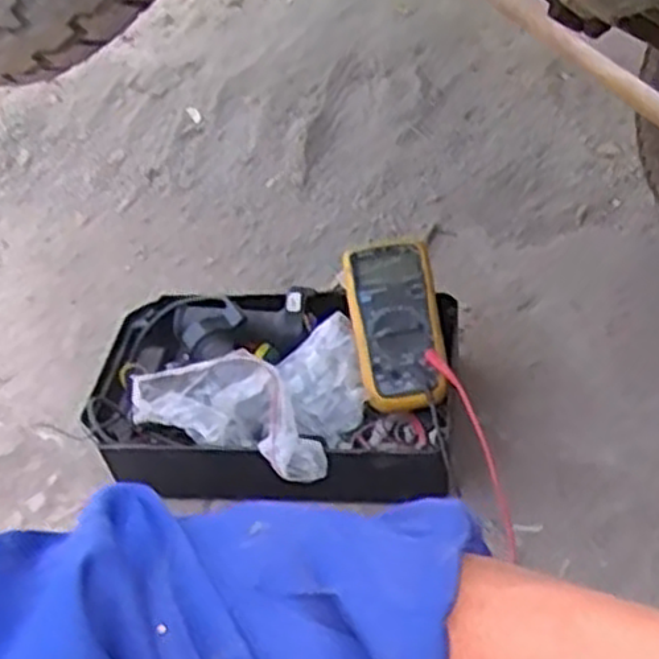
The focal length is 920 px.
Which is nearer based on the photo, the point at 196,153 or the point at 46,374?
the point at 46,374

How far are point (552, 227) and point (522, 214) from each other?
1.89 inches

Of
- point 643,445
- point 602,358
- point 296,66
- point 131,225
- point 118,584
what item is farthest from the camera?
point 296,66

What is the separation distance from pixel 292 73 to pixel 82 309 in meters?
0.547

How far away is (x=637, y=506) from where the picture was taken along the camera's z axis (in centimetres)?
82.9

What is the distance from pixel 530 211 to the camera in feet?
3.905

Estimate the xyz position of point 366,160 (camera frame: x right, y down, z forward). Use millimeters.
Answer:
(53, -241, 1309)

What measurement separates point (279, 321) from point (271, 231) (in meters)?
0.290

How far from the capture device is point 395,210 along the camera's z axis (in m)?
1.246

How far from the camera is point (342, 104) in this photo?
1411 mm

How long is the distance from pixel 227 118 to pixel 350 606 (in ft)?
4.124

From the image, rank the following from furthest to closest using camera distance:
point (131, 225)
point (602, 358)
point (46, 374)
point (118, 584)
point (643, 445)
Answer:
point (131, 225) → point (46, 374) → point (602, 358) → point (643, 445) → point (118, 584)

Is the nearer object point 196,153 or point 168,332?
point 168,332

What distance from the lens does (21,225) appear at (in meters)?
1.312

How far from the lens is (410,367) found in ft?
2.851

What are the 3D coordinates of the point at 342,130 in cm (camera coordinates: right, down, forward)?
(2.0, -29.6, 136.5)

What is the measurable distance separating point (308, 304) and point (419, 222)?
30.0 centimetres

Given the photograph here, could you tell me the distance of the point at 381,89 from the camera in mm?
1421

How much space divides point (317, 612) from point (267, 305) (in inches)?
28.68

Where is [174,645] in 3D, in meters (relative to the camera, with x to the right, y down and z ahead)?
(-0.043, 0.088, 0.259)

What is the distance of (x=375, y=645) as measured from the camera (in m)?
0.237

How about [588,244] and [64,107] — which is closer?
[588,244]

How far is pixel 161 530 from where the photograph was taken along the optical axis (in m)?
0.290
